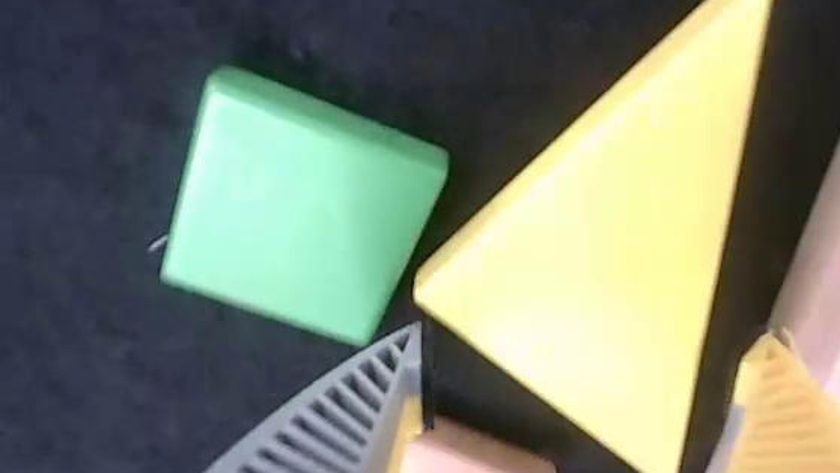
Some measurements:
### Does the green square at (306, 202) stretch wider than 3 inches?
No.

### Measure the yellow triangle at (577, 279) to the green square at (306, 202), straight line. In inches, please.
1.8

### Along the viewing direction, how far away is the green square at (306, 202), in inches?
4.0

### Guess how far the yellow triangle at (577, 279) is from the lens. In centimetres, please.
11.1

